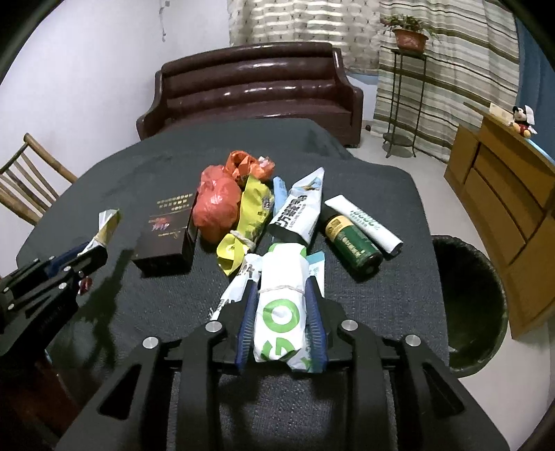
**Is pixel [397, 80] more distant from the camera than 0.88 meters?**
yes

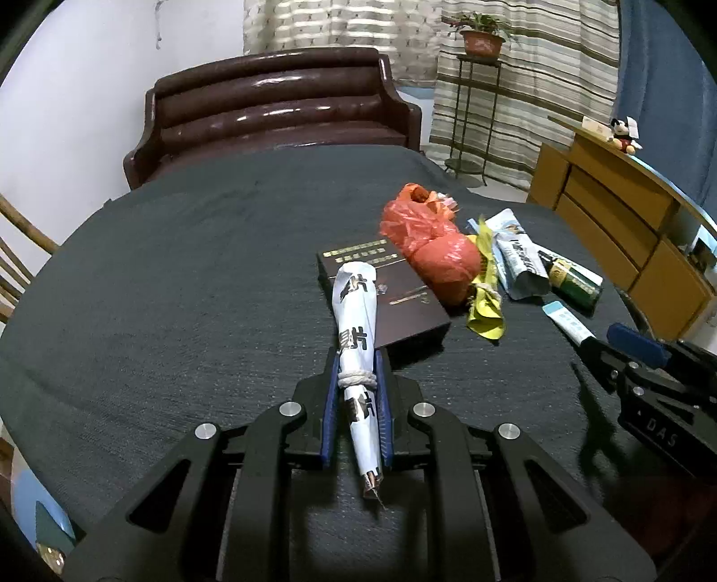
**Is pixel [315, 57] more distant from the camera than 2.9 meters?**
no

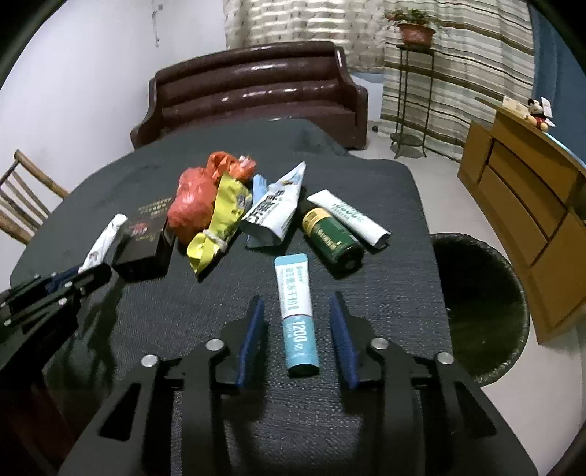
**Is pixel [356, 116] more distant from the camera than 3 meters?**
no

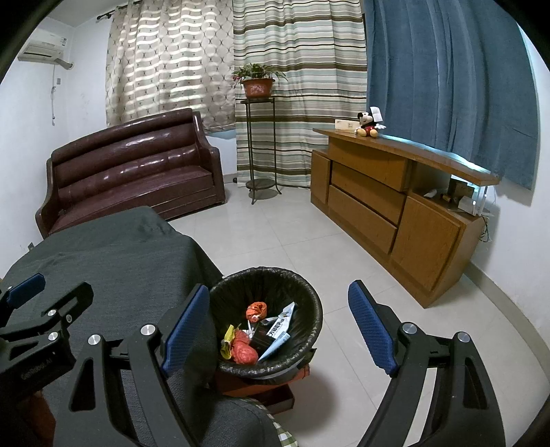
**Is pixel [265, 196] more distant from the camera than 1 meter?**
yes

